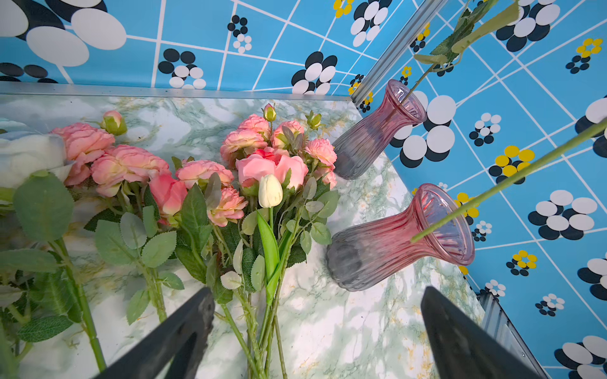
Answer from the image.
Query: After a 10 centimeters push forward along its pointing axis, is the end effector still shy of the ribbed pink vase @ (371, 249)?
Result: yes
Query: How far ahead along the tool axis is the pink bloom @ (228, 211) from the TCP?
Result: 18.6 centimeters
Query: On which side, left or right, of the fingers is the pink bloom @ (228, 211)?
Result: left
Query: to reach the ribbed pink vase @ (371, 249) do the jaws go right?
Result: yes
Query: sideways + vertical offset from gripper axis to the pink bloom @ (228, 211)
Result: left 12.0 centimeters, down 8.6 centimeters
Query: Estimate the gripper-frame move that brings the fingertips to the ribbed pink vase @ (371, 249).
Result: right 8.6 centimeters, down 14.1 centimeters, forward 17.3 centimeters
